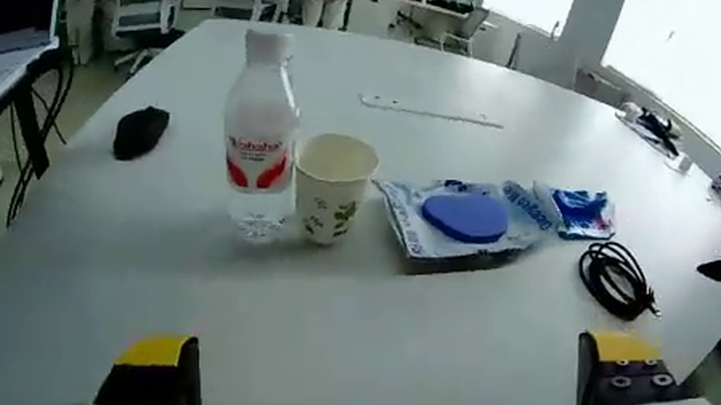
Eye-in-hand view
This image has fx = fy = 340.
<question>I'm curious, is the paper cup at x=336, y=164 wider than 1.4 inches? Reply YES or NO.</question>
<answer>YES</answer>
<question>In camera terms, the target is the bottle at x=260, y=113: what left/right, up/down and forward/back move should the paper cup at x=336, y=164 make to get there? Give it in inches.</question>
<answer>1.5 to the left, 1.1 up, 3.6 back</answer>
